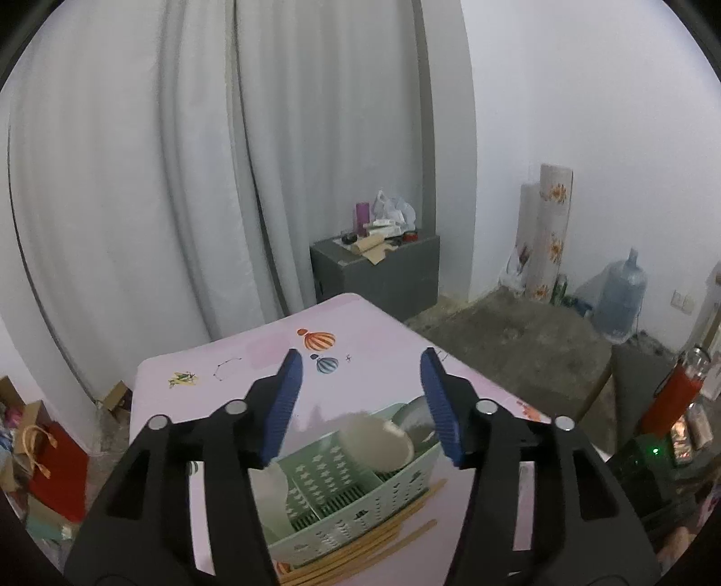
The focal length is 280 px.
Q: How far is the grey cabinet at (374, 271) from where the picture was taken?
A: Looks like 1.103 m.
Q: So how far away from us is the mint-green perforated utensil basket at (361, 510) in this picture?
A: Roughly 0.156 m.
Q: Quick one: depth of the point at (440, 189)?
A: The point at (440, 189) sits about 1.355 m away.
